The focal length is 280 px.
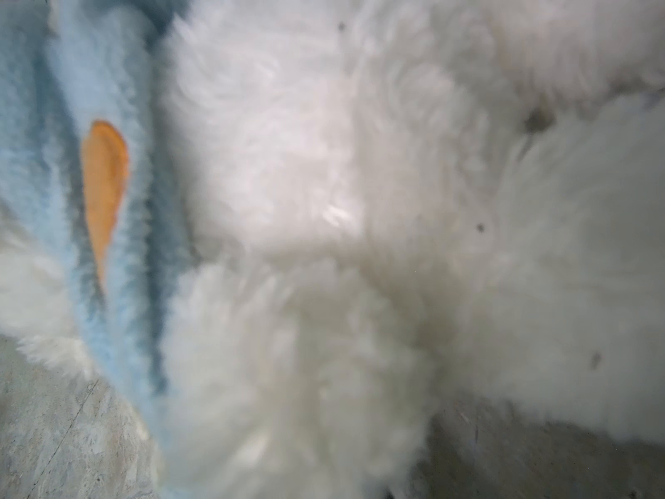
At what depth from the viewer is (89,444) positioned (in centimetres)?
18.7

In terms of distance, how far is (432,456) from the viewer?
0.319ft

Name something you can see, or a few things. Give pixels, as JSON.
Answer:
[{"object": "light blue shirt", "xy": [13, 129]}]

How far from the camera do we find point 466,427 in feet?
0.311

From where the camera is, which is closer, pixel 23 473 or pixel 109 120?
pixel 109 120

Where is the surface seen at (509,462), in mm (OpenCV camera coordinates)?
(56, 63, 88)

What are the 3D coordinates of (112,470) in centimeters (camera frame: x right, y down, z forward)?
(-13.1, 12.2, 17.1)

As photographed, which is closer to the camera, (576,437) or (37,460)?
(576,437)

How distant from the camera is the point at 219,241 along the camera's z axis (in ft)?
0.240

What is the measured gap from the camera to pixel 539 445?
86mm

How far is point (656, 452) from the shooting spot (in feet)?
0.244

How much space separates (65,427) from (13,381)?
0.115m

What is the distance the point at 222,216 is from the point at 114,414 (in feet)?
0.623

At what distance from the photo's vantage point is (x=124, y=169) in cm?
7.4

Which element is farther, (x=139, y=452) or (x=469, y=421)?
(x=139, y=452)

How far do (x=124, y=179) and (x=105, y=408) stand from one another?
19.0 centimetres

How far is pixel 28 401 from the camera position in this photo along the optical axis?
0.240 meters

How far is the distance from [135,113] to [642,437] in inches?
6.23
